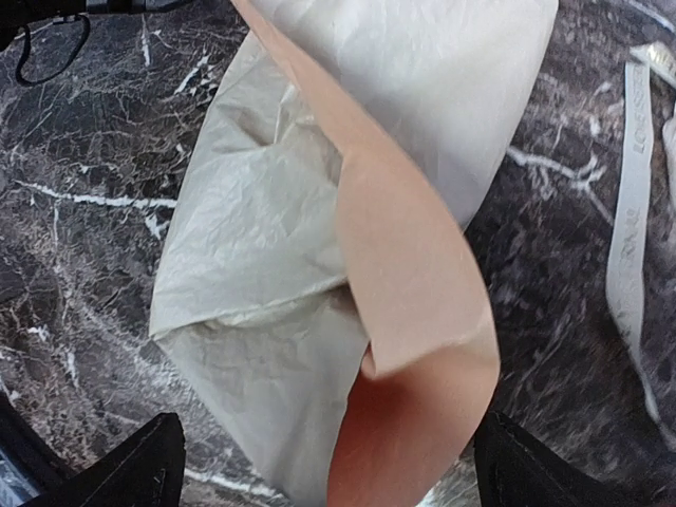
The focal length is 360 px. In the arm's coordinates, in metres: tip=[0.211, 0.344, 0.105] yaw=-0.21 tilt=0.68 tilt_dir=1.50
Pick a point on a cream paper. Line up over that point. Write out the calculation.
Cream paper: pixel (289, 213)
Spot straight below the gripper: (349, 389)
Error right in the image ≈ -0.026 m
Error up in the image ≈ 0.087 m
Image right, in the arm's axes = (cos(yaw), sin(yaw)) = (cos(-0.21), sin(-0.21)) = (0.978, -0.208)
Image up, in the arm's axes = (-sin(yaw), cos(yaw)) = (0.208, 0.978)
Move = error right × image right + error up × image up = -0.026 × (0.978, -0.208) + 0.087 × (0.208, 0.978) = (-0.007, 0.090) m
Goal = tip + move = (0.211, 0.344) + (-0.007, 0.090) = (0.204, 0.434) m
Distance to move = √((-0.007)² + 0.090²) = 0.090 m
Already lined up (within 0.02 m)? 0.090 ≥ 0.02, so no
